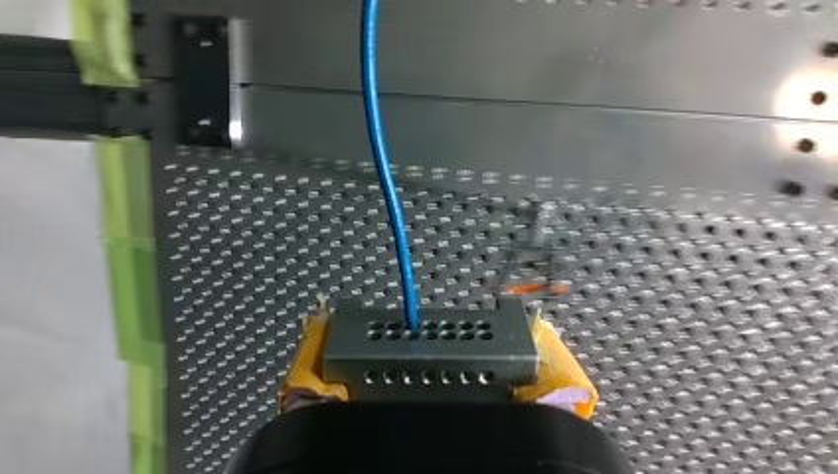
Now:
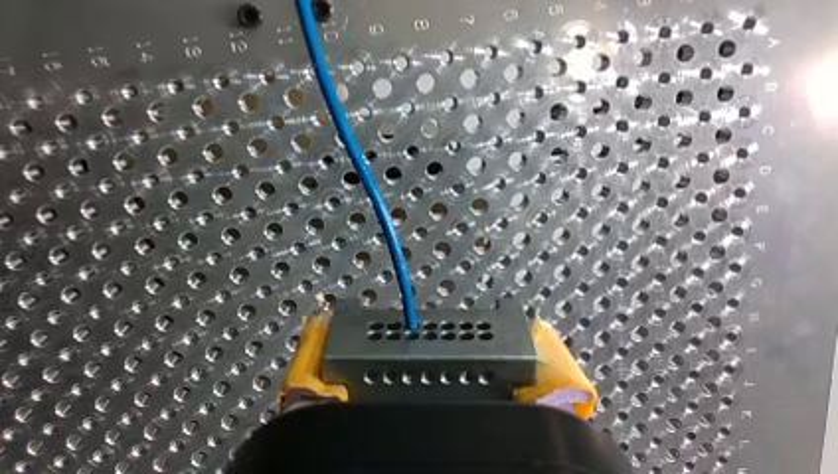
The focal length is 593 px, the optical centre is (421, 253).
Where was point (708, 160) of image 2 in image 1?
out of view
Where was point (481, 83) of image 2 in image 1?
out of view
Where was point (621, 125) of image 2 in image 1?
out of view
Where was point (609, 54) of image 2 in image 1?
out of view
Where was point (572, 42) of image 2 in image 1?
out of view
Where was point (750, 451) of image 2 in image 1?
out of view
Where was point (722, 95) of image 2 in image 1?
out of view
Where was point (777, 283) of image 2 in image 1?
out of view
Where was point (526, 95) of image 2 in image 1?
out of view
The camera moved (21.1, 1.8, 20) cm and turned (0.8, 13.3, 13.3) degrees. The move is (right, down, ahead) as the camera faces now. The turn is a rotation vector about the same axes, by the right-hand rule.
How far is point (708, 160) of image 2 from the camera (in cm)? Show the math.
In image 1: out of view, so can't triangulate
Depth ≈ 29.2 cm
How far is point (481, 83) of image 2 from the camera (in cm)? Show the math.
In image 1: out of view, so can't triangulate
Depth ≈ 27.2 cm
